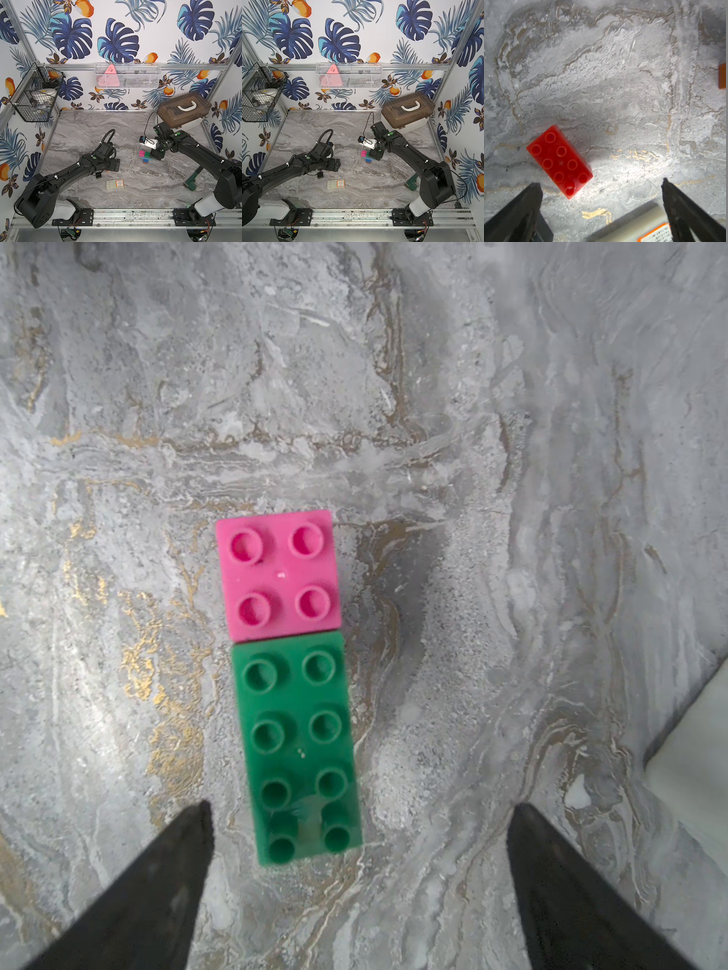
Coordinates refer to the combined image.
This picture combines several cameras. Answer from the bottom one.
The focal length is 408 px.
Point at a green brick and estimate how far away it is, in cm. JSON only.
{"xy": [299, 745], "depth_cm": 11.7}
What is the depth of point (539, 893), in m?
0.081
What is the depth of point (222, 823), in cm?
21.4
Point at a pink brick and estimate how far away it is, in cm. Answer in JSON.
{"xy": [279, 574], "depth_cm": 11.3}
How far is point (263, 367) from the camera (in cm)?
19.6
